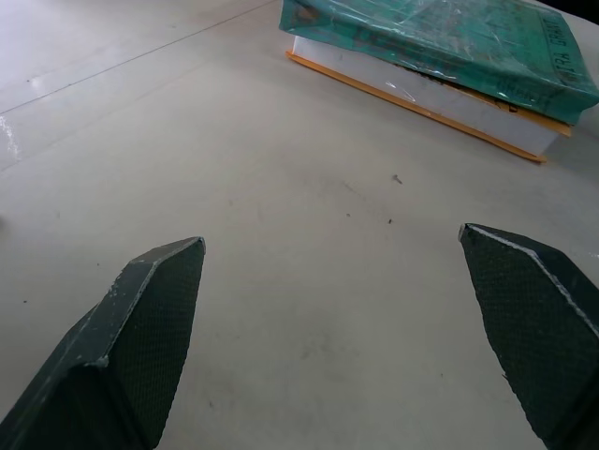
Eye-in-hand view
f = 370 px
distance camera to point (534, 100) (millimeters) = 253
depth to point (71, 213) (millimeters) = 165
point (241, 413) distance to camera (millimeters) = 124
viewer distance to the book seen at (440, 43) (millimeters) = 257
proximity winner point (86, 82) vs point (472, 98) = point (86, 82)
